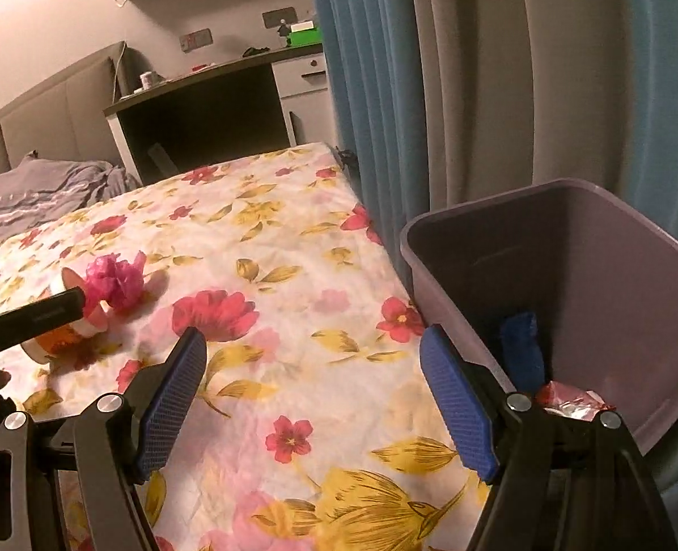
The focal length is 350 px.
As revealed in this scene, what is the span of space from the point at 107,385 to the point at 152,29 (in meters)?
1.91

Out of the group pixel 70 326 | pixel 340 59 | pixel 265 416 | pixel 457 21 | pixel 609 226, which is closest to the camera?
pixel 265 416

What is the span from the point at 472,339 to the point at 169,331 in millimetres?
236

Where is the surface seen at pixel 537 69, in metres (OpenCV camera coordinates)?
(0.204, -0.198, 0.263)

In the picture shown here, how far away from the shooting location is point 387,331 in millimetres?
245

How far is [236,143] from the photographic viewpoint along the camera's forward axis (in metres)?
1.49

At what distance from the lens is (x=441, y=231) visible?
0.28 m

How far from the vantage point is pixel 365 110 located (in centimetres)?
86.5

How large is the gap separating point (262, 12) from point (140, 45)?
2.244 ft

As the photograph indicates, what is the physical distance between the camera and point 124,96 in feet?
4.29

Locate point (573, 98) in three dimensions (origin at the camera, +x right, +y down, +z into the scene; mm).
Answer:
(234, -163, 253)

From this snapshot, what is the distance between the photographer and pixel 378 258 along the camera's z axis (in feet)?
1.02

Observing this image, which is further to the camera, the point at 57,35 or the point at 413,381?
the point at 57,35

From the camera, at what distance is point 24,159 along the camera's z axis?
120.9 cm

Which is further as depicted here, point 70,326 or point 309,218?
point 309,218

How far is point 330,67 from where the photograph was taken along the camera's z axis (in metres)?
1.06

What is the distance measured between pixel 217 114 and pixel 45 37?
50.66 inches

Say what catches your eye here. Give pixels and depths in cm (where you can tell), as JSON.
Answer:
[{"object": "red-and-silver wrapper", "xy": [571, 399], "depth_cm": 29.1}, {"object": "purple bin", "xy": [654, 305]}]
